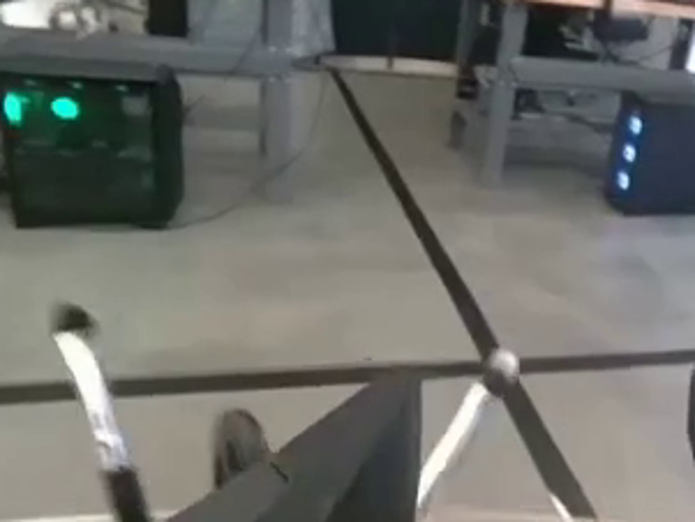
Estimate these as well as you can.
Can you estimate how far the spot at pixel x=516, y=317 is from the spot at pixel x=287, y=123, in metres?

Close to 1.233 metres.

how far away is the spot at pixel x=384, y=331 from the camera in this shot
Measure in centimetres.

Around 204.6 centimetres.

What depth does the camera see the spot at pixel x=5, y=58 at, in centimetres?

Roughly 241.3 centimetres from the viewpoint.

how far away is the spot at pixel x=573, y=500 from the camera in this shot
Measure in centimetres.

About 146.5 centimetres.

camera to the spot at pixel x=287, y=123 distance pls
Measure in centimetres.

Looks like 289.5 centimetres.

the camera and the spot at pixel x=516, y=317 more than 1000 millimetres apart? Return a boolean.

True

